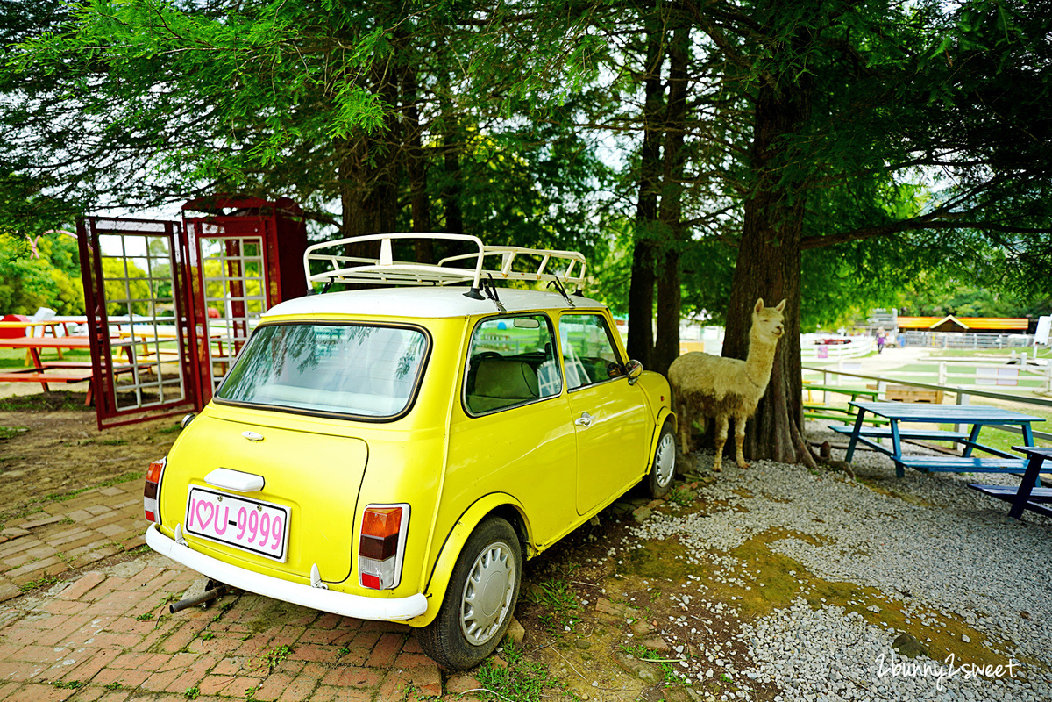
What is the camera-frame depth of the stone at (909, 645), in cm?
310.4
